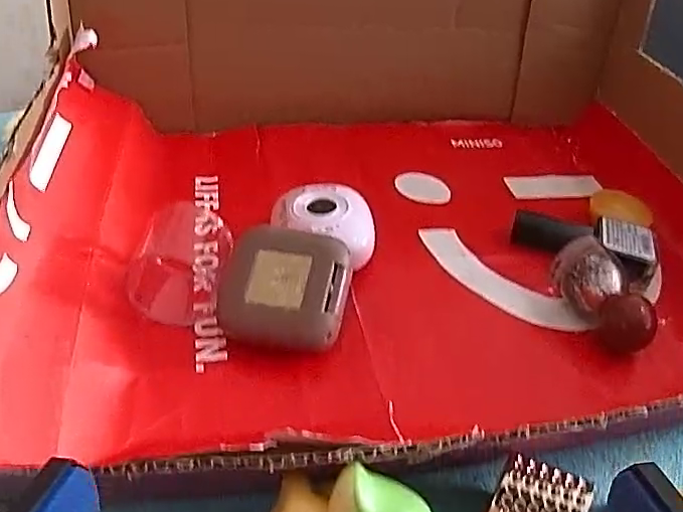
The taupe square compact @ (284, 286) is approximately 49 millimeters in width.
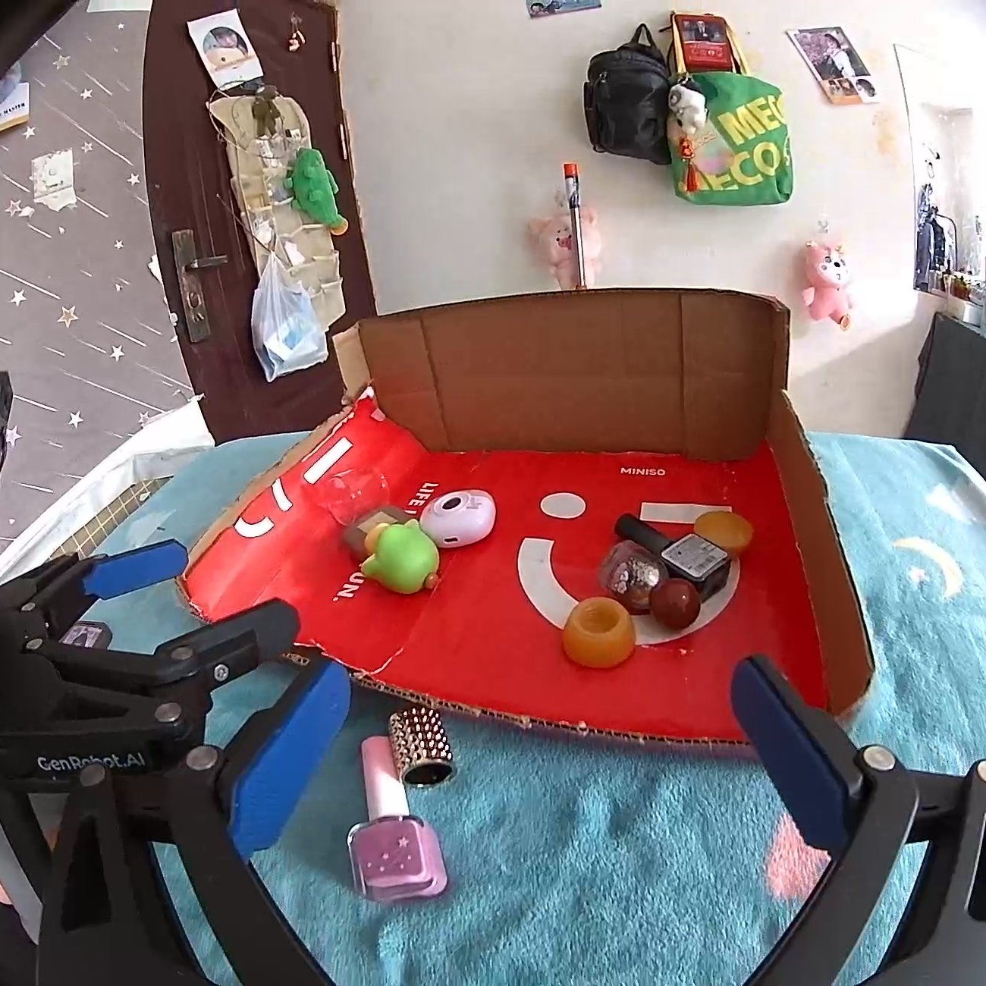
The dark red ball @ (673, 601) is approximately 25 millimeters in width.
